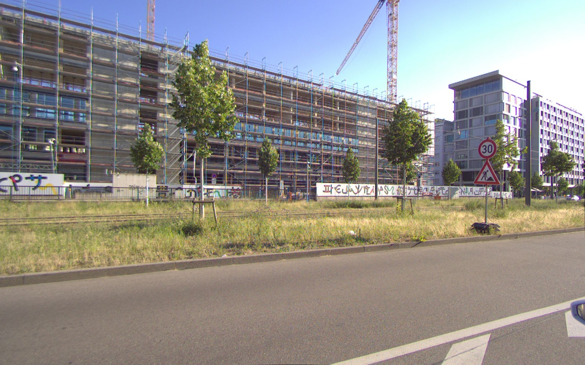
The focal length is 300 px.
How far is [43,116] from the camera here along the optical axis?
114 feet

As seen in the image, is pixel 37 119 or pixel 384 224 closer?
pixel 384 224

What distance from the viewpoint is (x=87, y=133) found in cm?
3704

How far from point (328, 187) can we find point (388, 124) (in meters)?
33.9

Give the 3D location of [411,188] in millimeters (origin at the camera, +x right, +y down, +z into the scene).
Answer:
(23363, 787, 59879)

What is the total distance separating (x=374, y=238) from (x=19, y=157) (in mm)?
40478

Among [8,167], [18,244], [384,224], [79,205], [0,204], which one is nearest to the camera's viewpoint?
[18,244]

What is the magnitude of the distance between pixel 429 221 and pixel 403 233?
12.2 feet

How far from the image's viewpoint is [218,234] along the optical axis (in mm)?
7701

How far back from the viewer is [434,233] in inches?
334

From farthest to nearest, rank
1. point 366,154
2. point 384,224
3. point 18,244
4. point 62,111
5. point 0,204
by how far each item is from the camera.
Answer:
1. point 366,154
2. point 62,111
3. point 0,204
4. point 384,224
5. point 18,244

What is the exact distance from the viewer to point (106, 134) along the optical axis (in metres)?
38.1

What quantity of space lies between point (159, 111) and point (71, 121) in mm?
10084

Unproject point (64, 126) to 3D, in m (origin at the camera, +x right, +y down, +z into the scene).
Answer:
(-27.03, -6.59, 35.23)

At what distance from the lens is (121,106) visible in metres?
39.0

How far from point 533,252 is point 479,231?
2.17 metres

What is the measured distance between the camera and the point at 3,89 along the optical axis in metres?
32.8

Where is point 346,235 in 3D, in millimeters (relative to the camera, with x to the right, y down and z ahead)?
(1310, 1230, 7589)

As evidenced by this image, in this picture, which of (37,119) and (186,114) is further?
(37,119)

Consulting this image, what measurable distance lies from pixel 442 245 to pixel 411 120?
318 inches

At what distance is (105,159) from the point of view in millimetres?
38088

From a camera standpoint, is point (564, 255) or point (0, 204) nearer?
point (564, 255)

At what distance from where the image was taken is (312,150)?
181 feet
